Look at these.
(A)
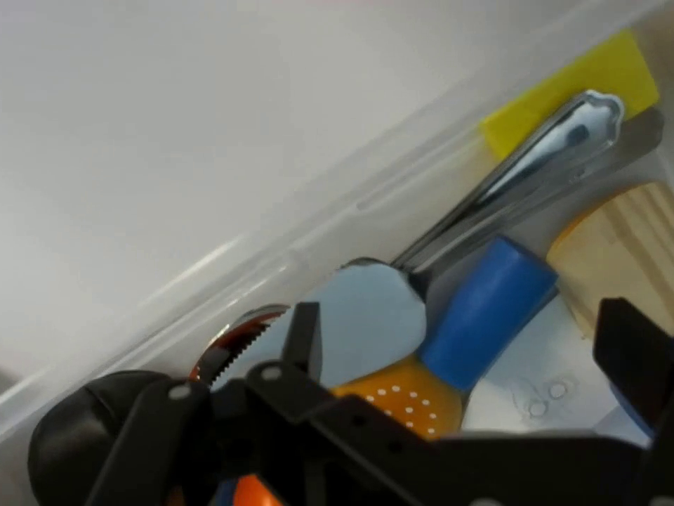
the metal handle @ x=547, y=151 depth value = 197 mm.
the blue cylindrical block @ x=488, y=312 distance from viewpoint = 211 mm.
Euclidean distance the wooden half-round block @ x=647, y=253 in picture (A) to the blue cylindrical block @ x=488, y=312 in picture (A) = 76 mm.
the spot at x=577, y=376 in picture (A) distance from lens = 239 mm.
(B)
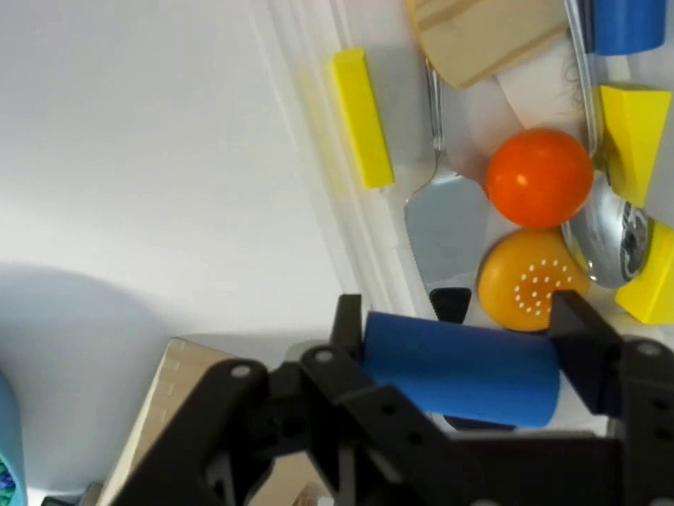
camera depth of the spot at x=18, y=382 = 329 mm.
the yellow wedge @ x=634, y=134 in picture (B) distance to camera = 255 mm.
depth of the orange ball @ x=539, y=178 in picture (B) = 261 mm.
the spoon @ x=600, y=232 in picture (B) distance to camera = 291 mm.
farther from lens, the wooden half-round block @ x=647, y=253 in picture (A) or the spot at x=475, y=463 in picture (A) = The wooden half-round block @ x=647, y=253 in picture (A).
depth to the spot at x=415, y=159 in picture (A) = 217 mm.
